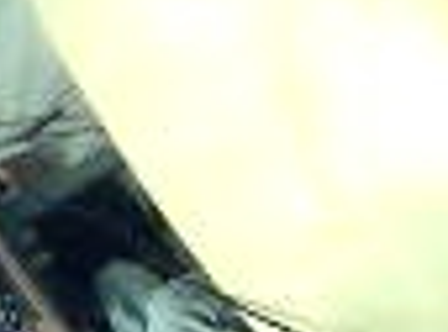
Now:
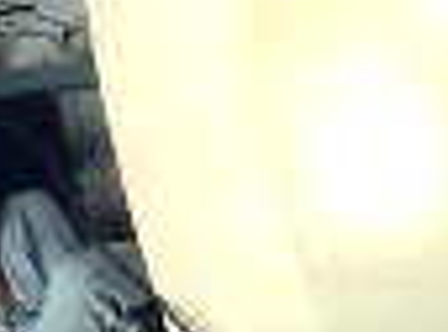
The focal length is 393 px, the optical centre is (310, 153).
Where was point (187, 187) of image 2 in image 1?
[221, 204]
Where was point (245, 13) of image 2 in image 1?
[197, 56]
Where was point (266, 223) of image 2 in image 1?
[286, 209]
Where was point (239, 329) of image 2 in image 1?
[313, 301]
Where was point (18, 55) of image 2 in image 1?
[71, 155]
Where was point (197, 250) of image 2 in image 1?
[250, 251]
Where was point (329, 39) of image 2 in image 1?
[260, 48]
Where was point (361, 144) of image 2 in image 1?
[319, 118]
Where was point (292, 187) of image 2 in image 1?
[289, 172]
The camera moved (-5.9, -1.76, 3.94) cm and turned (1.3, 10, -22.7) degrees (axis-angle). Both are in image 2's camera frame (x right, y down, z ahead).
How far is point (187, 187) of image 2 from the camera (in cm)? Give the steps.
Same point in image 1: (221, 204)
Lens distortion: small
Corrected for the turn = (221, 204) rotated by (-1.3, -10, 22.7) degrees = (131, 161)
Disparity in x = 131 - 187 = -56 px
Pixels from centre = 131 - 310 = -179 px
Depth = (focal length · move right - pixels from centre · move ahead) / disparity = (393 · (-5.9) - (-179) · 3.94) / (-56) = (-2318.7 - (-705.26)) / (-56) = -1613.44 / (-56) = 28.8 cm
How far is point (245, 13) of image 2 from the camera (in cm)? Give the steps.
Same point in image 1: (197, 56)
Lens distortion: too large to triangulate
Depth ≈ 23.4 cm
